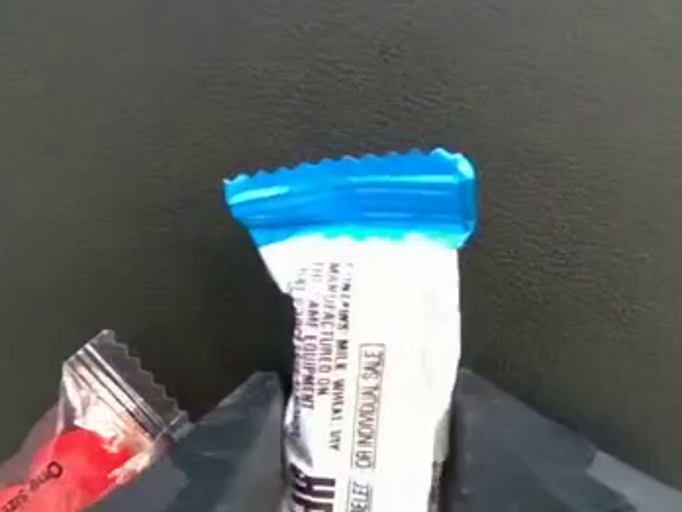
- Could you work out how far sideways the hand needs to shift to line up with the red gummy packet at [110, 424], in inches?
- left 1.7 inches
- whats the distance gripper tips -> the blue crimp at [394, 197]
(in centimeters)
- roughly 4.1 centimeters
